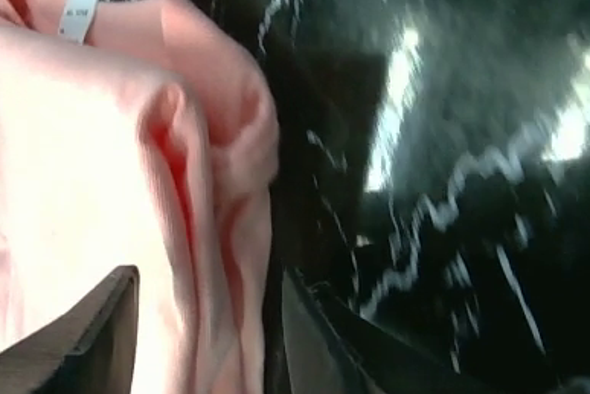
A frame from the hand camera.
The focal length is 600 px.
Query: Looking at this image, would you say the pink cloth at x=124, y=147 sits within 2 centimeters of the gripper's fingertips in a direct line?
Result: no
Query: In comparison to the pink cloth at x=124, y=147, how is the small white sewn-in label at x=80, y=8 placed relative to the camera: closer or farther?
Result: farther
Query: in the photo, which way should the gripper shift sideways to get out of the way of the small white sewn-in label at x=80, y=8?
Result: right
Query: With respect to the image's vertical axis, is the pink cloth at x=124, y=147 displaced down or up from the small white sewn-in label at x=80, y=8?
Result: down
